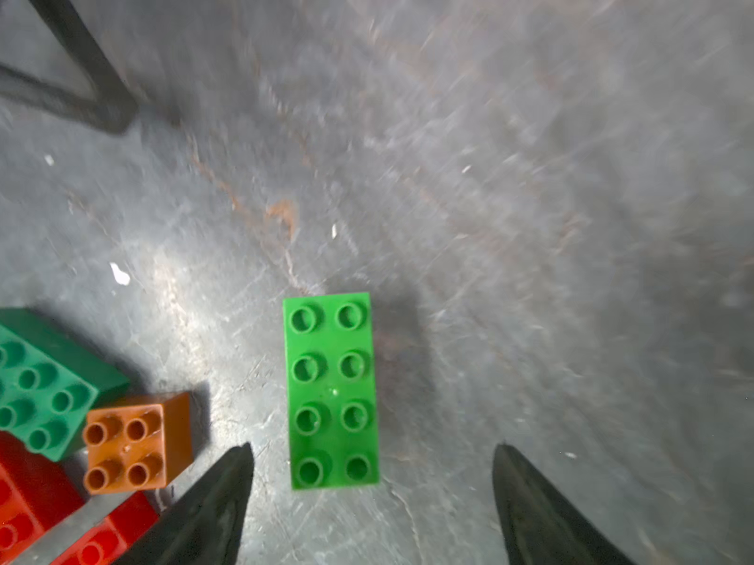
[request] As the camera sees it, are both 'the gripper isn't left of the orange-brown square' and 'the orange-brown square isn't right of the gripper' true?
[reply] yes
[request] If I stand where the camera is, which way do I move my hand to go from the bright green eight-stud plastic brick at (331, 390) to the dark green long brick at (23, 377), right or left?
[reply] left
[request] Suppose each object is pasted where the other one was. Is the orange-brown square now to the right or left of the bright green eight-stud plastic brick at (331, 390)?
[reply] right
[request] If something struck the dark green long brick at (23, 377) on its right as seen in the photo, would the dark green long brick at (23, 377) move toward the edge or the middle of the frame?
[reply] the edge
